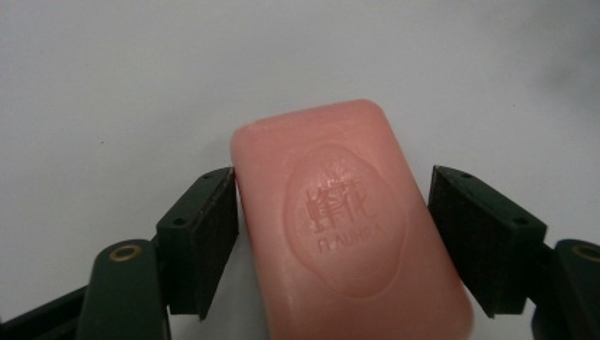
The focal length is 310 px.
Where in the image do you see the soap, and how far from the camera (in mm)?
[345, 227], 82 mm

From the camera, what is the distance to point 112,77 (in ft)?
0.445

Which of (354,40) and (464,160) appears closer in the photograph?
(464,160)

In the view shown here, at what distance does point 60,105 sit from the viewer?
0.129m

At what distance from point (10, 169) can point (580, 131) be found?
23.2 cm

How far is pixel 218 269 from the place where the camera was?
7.9 cm

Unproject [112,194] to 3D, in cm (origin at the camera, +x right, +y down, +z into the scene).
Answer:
(-7.0, 0.9, 11.4)

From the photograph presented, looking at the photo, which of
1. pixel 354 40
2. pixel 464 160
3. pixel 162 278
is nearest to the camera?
pixel 162 278

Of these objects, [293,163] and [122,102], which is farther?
[122,102]

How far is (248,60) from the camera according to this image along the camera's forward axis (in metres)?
0.141

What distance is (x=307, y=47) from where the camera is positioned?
14.5cm

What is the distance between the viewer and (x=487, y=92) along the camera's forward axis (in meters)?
0.137

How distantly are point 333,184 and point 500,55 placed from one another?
4.74 inches

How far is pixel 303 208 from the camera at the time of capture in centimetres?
8.4

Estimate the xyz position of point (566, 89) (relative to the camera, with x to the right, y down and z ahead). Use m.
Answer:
(0.121, -0.037, 0.139)

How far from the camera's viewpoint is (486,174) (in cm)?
12.1

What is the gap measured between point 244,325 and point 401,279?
0.052m

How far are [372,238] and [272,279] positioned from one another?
0.093ft
